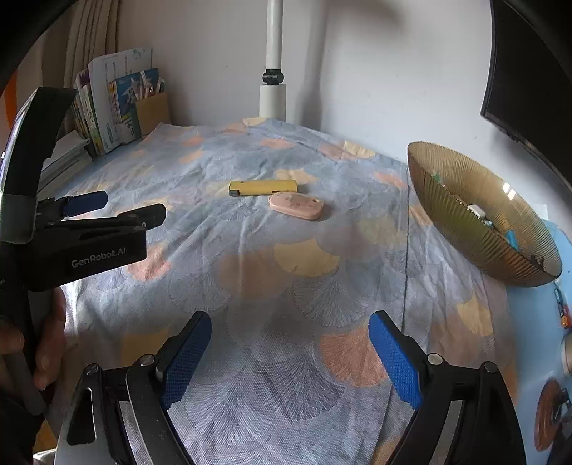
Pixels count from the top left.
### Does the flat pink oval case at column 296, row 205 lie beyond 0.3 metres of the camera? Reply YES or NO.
NO

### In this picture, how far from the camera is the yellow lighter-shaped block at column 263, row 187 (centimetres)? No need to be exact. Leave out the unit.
24

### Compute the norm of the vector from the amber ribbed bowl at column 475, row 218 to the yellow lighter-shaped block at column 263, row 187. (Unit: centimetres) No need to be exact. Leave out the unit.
22

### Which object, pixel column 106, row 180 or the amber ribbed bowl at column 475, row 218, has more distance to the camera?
pixel column 106, row 180

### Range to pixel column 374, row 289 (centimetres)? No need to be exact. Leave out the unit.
16

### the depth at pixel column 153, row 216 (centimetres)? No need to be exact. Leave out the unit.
14

